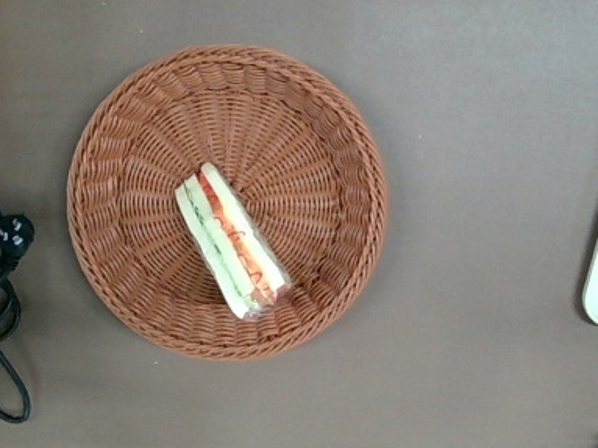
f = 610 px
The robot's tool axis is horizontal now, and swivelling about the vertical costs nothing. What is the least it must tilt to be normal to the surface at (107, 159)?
~32°
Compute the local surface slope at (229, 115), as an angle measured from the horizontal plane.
~4°
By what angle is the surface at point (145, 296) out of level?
~51°
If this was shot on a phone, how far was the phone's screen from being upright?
~78°
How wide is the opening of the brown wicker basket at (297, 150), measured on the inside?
~271 mm
